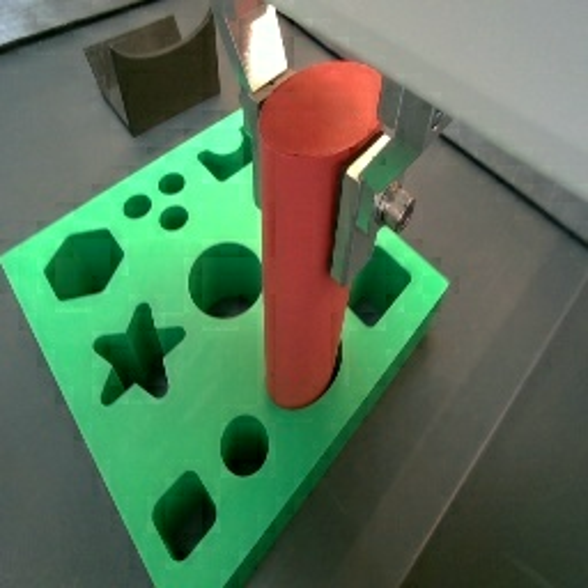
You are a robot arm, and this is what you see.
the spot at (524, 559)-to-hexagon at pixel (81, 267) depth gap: 2.2 in
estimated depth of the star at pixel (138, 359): 9.7 in
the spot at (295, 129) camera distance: 4.7 in
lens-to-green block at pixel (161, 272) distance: 9.8 in
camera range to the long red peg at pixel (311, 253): 5.6 in
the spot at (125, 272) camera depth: 9.8 in
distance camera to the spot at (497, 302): 12.3 in
